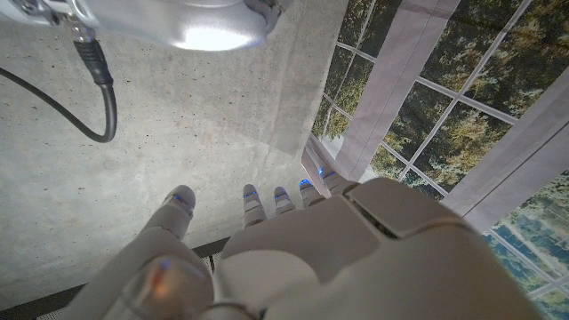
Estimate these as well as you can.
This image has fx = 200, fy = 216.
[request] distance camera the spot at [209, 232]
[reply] about 132 centimetres
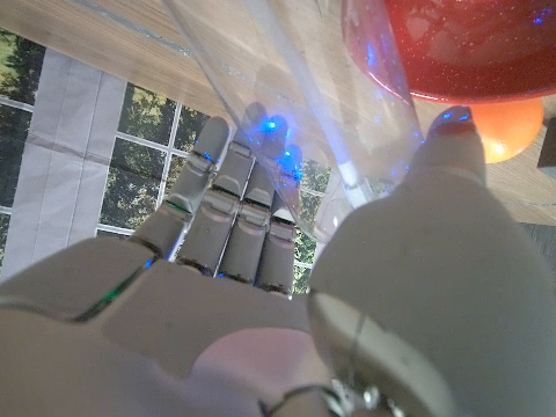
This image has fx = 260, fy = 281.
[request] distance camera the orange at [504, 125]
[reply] about 25 centimetres
